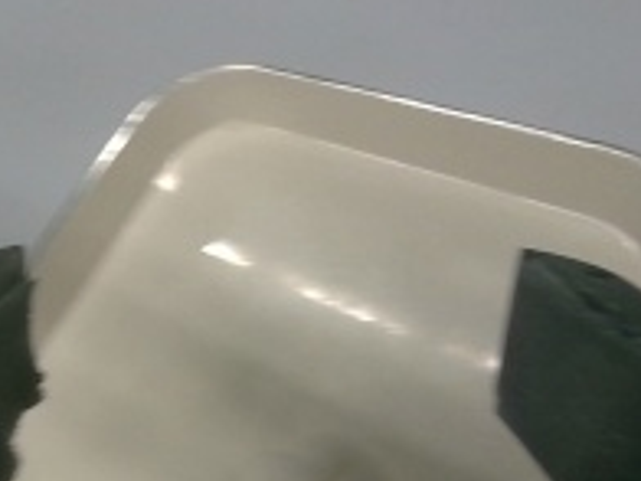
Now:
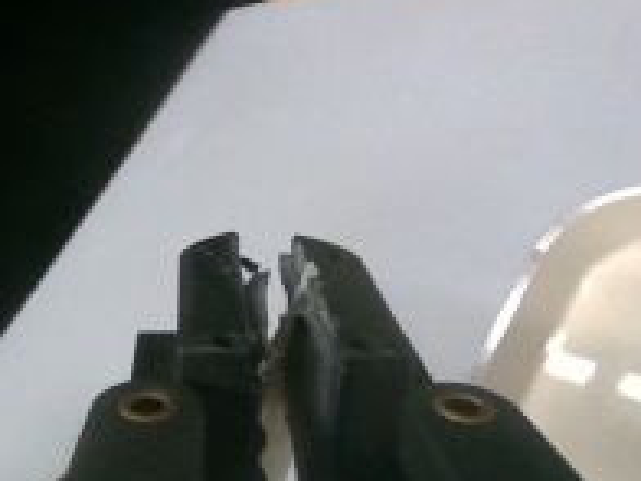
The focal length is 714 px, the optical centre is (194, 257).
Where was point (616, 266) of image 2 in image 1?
[209, 144]
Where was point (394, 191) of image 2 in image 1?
[32, 42]
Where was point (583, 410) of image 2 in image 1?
[148, 284]
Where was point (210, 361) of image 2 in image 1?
on the gripper
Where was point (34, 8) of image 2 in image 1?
out of view
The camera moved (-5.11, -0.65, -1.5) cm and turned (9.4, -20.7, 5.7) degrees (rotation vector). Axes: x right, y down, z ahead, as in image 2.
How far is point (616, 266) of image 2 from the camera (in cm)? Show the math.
Same point in image 1: (209, 144)
Lens distortion: small
Corrected for the turn = (209, 144) rotated by (-9.4, 20.7, -5.7) degrees = (473, 245)
Disparity in x = 473 − 616 = -143 px
Pixels from centre = 473 − 194 = 279 px
Depth = (focal length × move right − pixels from centre × move ahead) / disparity = (714 × (-5.11) − 279 × (-1.5)) / (-143) = (-3648.54 − (-418.5)) / (-143) = -3230.04 / (-143) = 22.6 cm
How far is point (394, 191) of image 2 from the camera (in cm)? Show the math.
Same point in image 1: (32, 42)
Lens distortion: small
Corrected for the turn = (32, 42) rotated by (-9.4, 20.7, -5.7) degrees = (281, 172)
Disparity in x = 281 − 394 = -113 px
Pixels from centre = 281 − 194 = 87 px
Depth = (focal length × move right − pixels from centre × move ahead) / disparity = (714 × (-5.11) − 87 × (-1.5)) / (-113) = (-3648.54 − (-130.5)) / (-113) = -3518.04 / (-113) = 31.1 cm
